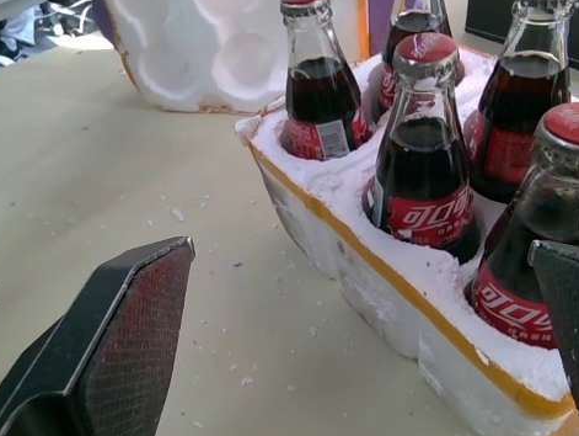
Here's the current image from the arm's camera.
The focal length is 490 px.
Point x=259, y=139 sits 30.9 cm from the camera.
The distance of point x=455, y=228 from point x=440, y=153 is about 4.4 cm.
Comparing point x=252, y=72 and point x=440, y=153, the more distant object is point x=252, y=72.
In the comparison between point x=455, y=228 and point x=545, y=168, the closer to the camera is point x=545, y=168.
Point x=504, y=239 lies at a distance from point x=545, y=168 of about 3.5 cm.
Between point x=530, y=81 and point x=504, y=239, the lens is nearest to point x=504, y=239.
